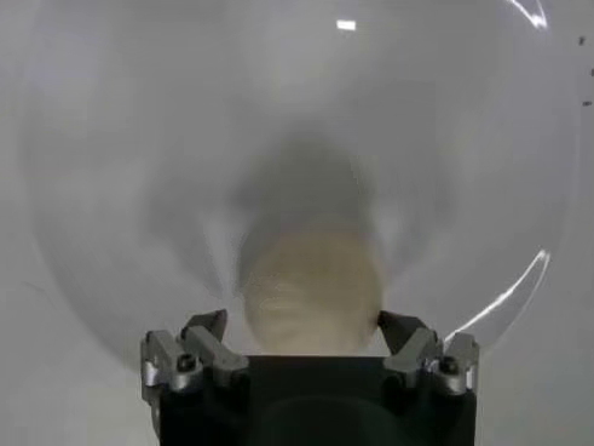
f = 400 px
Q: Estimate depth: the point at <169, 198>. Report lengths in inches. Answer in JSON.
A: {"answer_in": 9.5}
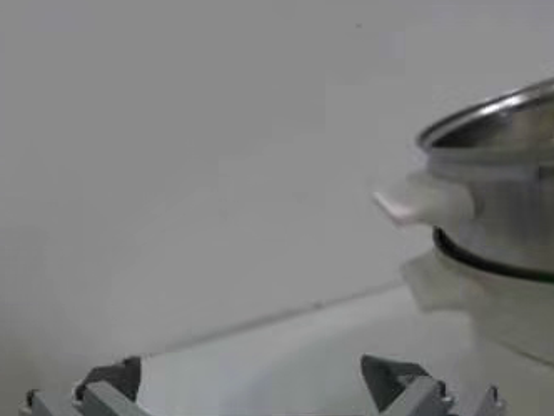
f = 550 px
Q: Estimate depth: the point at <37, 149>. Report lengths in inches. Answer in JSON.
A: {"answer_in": 25.2}
